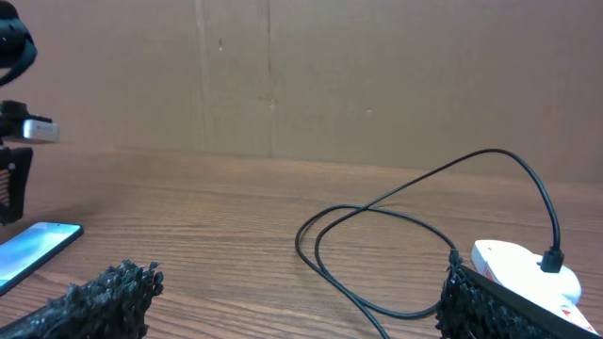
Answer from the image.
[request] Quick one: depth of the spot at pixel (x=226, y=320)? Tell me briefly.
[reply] The z-distance from the camera to the spot at pixel (x=226, y=320) is 29.4 cm.
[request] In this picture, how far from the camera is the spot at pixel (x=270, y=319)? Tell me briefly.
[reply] From where the picture was taken, the spot at pixel (x=270, y=319) is about 29.5 cm away.
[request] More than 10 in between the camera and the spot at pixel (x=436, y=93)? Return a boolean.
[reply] true
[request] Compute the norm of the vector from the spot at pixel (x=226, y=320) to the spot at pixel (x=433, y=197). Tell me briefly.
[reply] The distance from the spot at pixel (x=226, y=320) to the spot at pixel (x=433, y=197) is 37.4 cm.
